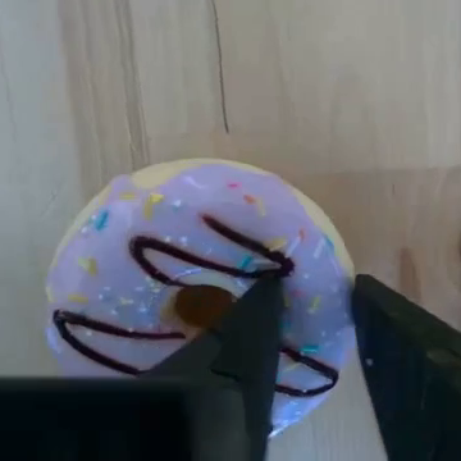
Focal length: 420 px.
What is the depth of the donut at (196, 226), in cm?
10.3
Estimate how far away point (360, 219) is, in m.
0.11
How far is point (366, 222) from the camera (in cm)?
11.3
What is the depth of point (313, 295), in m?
0.10
